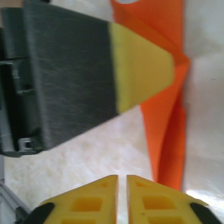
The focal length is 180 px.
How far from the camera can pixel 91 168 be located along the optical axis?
0.221m

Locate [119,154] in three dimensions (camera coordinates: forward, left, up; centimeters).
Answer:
(18.5, -0.8, -4.3)

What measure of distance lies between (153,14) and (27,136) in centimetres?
13.7

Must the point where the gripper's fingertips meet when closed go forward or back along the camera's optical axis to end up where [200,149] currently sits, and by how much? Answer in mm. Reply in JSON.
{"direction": "forward", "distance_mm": 31}

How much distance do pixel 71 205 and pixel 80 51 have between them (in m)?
0.054

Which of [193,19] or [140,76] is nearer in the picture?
[140,76]

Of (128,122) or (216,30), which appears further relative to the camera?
(128,122)

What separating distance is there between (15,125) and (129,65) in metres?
0.053

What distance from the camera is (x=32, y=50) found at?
63 mm

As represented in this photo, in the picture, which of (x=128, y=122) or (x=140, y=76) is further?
(x=128, y=122)

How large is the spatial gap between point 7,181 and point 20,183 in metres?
0.128

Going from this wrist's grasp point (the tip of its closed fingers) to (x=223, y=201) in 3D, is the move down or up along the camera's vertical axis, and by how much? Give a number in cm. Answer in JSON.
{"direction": "down", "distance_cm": 2.1}

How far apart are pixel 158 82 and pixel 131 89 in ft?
0.059

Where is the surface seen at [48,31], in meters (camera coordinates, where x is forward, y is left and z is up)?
(0.062, 0.021, 0.027)

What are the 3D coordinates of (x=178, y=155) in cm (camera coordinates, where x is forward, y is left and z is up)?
(13.6, -5.0, -3.3)

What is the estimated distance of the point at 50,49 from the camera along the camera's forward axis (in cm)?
6.3

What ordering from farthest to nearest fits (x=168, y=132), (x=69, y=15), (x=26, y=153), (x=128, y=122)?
1. (x=128, y=122)
2. (x=168, y=132)
3. (x=26, y=153)
4. (x=69, y=15)

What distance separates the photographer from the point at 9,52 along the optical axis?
6.9 centimetres

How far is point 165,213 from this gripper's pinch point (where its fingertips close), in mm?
38

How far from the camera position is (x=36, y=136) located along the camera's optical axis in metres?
0.081

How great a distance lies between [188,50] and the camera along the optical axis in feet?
0.432

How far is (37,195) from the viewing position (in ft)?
1.168

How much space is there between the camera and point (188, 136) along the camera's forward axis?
131mm

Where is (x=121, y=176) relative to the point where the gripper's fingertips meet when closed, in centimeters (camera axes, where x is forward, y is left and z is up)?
(9.0, -0.4, -2.8)

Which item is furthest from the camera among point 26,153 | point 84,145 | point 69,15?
point 84,145

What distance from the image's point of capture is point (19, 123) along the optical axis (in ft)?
0.258

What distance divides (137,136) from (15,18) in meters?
0.129
